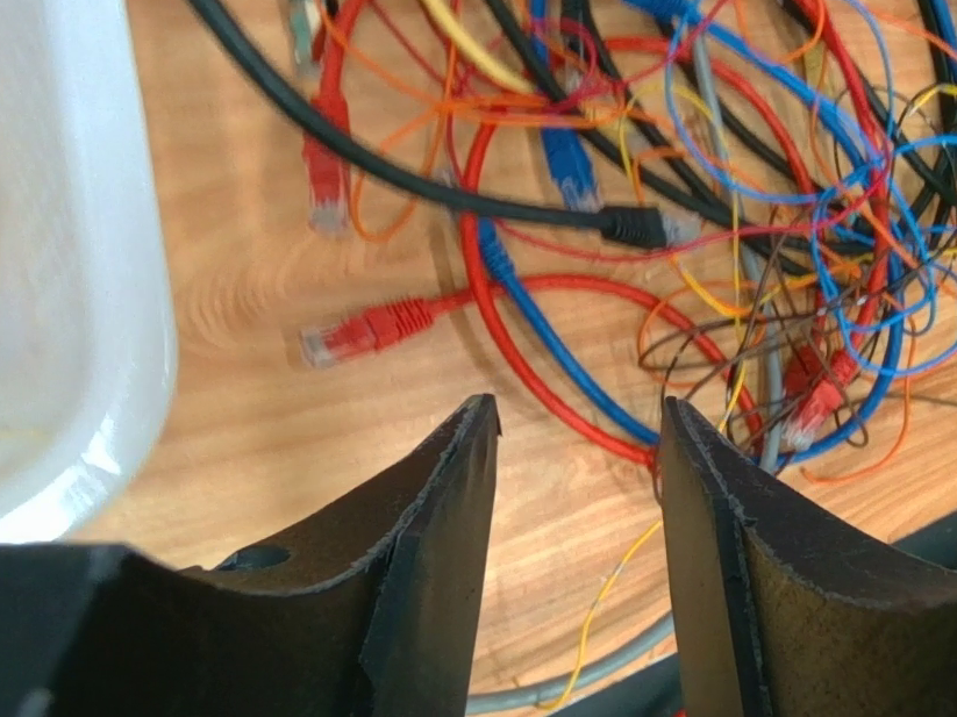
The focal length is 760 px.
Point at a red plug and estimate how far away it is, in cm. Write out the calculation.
Position in the image: (371, 330)
Endpoints: (302, 353), (437, 308)
Apparent span = √((437 - 302)² + (353 - 308)²) = 142 px
Physical span ≈ 4.5 cm
Distance = focal length · physical span / apparent span = 760 · 4.5 / 142 = 24.1 cm
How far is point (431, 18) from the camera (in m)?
0.275
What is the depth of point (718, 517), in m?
0.087
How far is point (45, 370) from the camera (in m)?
0.207
